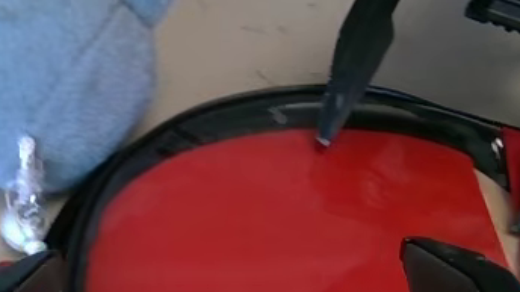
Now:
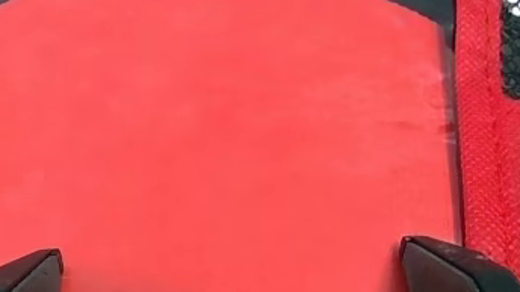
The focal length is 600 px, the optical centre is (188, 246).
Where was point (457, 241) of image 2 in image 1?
out of view
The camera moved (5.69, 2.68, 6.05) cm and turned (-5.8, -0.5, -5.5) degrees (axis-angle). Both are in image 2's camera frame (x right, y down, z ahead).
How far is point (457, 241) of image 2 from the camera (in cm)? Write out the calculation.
Match in image 1: out of view, so can't triangulate
Estimated depth ~ 12.8 cm
